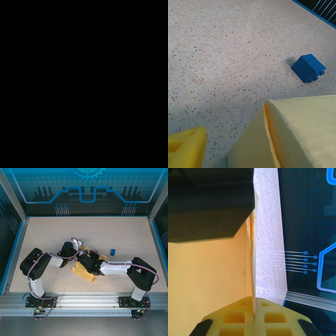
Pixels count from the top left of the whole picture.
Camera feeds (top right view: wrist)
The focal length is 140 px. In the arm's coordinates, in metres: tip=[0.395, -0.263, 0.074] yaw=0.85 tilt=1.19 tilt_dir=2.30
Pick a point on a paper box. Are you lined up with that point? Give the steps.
Paper box: at (305, 133)
Spot straight below the gripper: (237, 133)
Offset right in the picture ~ 0.015 m
Offset up in the picture ~ -0.014 m
Picture right, in the arm's axes = (cos(yaw), sin(yaw)) = (cos(0.85), sin(0.85)) = (0.660, 0.751)
Picture up, in the arm's axes = (-sin(yaw), cos(yaw)) = (-0.751, 0.660)
Move = offset right * picture right + offset up * picture up = 0.015 * (0.660, 0.751) + (-0.014) * (-0.751, 0.660) = (0.020, 0.002) m
New position = tip + move = (0.395, -0.263) + (0.020, 0.002) = (0.415, -0.261) m
Length of the move = sqrt(0.020**2 + 0.002**2) = 0.02010 m
Lined up (within 0.02 m)? 0.02010 >= 0.02, so no
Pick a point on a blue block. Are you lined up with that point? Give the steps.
Blue block: at (308, 68)
Spot straight below the gripper: (237, 133)
Offset right in the picture ~ 0.136 m
Offset up in the picture ~ 0.138 m
Picture right, in the arm's axes = (cos(yaw), sin(yaw)) = (cos(0.85), sin(0.85)) = (0.660, 0.751)
Picture up, in the arm's axes = (-sin(yaw), cos(yaw)) = (-0.751, 0.660)
Move = offset right * picture right + offset up * picture up = 0.136 * (0.660, 0.751) + 0.138 * (-0.751, 0.660) = (-0.014, 0.193) m
New position = tip + move = (0.395, -0.263) + (-0.014, 0.193) = (0.381, -0.070) m
Length of the move = sqrt((-0.014)**2 + 0.193**2) = 0.194 m
Lined up (within 0.02 m)? 0.194 >= 0.02, so no
